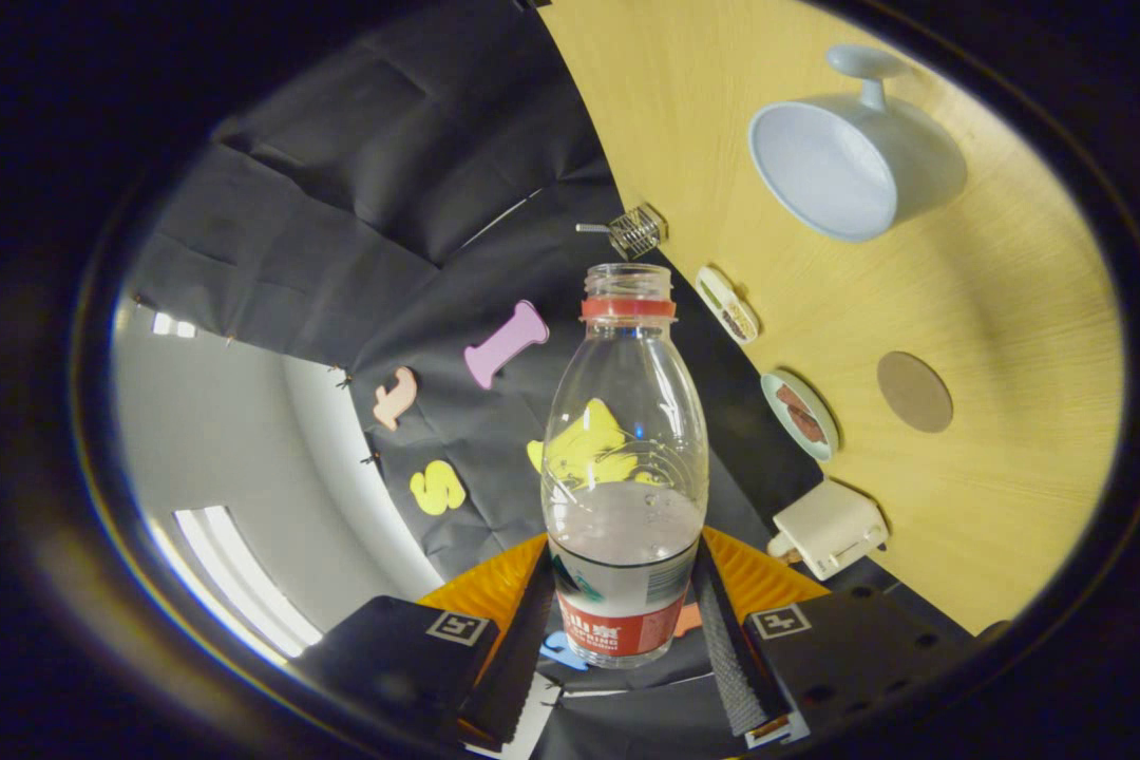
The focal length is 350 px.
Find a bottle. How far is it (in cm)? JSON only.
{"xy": [625, 441], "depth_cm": 9.9}
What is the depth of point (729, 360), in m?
0.760
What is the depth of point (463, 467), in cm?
103.7
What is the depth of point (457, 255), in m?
1.034
